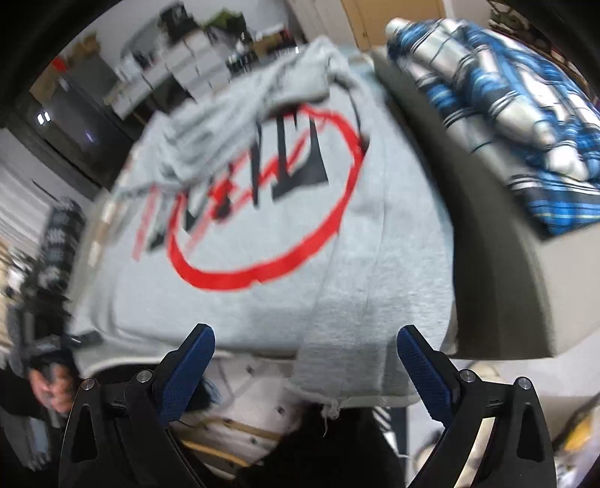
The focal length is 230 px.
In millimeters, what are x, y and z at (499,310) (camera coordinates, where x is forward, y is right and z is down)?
(111, 127, 34)

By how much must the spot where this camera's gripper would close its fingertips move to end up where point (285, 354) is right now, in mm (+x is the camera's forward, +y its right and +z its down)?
(31, -16, 33)

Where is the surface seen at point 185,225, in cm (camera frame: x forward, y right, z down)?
(24.9, -14.6, -4.1)

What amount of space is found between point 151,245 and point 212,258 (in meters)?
0.130

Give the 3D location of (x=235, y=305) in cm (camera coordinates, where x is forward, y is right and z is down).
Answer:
(18.5, -6.0, 3.9)

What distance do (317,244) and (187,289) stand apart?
0.451 feet

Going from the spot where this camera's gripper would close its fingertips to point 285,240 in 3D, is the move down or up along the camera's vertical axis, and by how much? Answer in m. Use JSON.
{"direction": "up", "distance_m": 0.053}

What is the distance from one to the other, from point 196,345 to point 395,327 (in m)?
0.112

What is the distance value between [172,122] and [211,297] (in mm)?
279

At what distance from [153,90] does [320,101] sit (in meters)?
2.006

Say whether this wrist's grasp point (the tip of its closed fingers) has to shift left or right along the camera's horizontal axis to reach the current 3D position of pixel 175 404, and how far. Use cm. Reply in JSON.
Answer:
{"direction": "left", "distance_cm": 4.7}

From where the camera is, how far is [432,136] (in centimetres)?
16.7

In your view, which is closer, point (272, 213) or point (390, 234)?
point (390, 234)

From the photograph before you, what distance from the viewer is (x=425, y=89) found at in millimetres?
131

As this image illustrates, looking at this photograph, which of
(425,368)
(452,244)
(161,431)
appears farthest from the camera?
(452,244)

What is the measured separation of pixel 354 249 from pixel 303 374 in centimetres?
9.2

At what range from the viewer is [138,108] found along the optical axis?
3.738 ft

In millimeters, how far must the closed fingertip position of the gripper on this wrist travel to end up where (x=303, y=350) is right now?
28

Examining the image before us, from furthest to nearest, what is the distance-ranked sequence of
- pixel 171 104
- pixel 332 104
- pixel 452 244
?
pixel 171 104 → pixel 332 104 → pixel 452 244

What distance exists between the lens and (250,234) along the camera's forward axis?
20.8cm

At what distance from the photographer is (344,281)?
15.4 cm

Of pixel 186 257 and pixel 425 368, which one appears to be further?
pixel 186 257

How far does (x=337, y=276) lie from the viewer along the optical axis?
158mm

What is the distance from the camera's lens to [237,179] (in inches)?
9.76

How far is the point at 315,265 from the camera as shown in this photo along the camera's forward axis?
17.5 centimetres

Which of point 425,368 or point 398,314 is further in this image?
point 398,314

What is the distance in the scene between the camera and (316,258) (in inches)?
6.99
